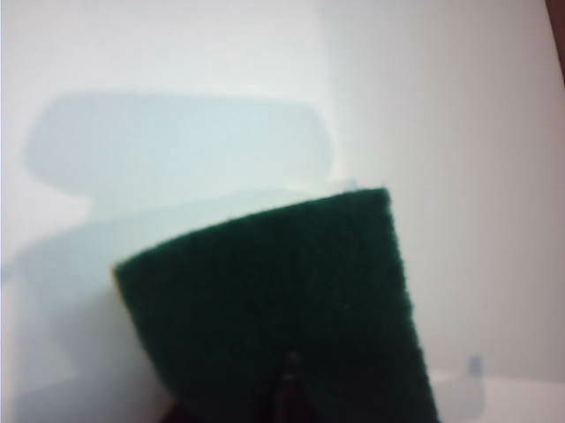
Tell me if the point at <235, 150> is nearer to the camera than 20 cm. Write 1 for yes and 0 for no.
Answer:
1
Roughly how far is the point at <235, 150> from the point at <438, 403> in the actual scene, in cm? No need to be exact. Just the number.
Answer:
11
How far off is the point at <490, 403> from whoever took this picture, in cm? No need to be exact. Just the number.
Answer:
14
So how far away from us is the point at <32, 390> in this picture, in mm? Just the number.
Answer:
93
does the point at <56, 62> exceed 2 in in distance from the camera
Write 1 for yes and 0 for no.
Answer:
1
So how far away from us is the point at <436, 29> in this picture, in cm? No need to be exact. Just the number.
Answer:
16
